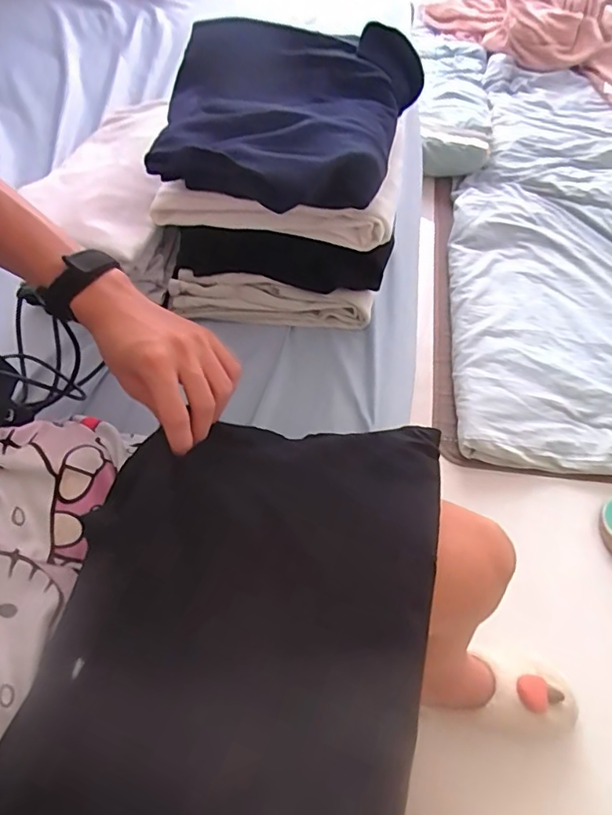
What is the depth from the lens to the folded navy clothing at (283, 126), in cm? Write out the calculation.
Edges: (170, 98), (418, 96)
Real span across the view ≈ 25.2 cm
Span in the image = √((418 - 170)² + (98 - 96)²) = 248 px
Focal length ≈ 550 px
Depth = focal length · real span / span in the image = 550 · 25.2 / 248 = 55.9 cm
